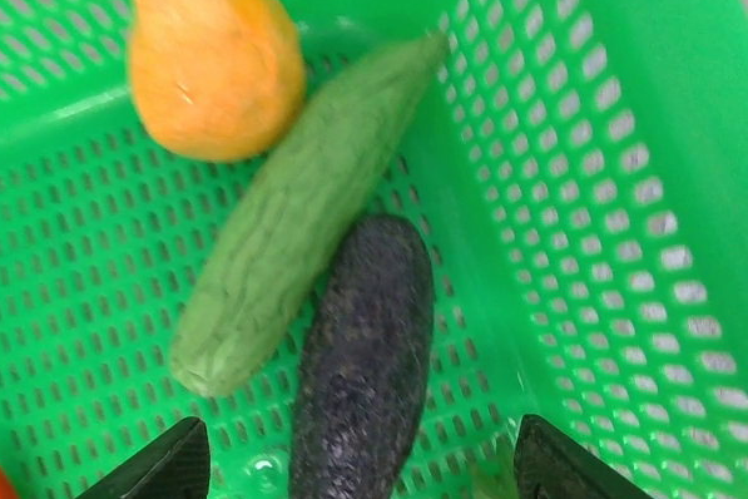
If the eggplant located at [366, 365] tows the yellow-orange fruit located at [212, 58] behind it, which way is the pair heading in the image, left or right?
Right
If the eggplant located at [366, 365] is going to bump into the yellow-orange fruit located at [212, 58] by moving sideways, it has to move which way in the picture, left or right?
Left
